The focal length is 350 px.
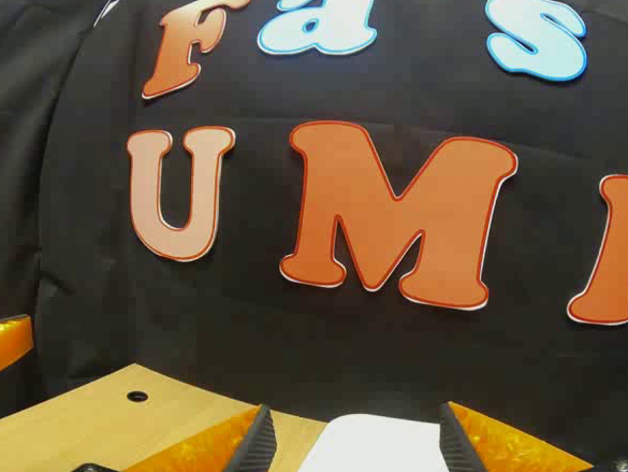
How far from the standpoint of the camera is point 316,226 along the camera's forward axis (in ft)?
1.735

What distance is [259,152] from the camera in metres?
0.554

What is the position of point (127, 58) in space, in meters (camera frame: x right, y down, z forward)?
(-0.470, -0.498, 0.639)

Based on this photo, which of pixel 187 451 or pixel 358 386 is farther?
pixel 358 386

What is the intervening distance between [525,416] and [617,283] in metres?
0.315

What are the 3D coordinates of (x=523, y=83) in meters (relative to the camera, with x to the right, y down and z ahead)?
(0.310, -0.278, 0.407)

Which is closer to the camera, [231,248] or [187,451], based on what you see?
[187,451]

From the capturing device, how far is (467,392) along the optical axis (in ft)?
1.565

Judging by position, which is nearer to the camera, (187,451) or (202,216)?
(187,451)

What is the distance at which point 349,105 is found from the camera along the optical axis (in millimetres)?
499

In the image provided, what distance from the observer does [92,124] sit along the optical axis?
629mm

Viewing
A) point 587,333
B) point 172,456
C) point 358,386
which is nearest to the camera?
point 172,456

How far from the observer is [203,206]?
1.972ft

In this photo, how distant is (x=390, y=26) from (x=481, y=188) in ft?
1.136

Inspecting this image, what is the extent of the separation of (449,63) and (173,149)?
0.522m

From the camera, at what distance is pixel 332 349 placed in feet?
1.802

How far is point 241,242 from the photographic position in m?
0.582

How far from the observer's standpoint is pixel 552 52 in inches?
14.90

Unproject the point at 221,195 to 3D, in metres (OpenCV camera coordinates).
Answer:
(-0.163, -0.083, 0.586)

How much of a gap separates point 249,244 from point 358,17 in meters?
0.490

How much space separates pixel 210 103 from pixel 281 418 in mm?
712

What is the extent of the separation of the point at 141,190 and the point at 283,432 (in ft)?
2.045

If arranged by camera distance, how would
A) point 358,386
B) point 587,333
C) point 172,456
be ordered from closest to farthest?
point 172,456, point 587,333, point 358,386
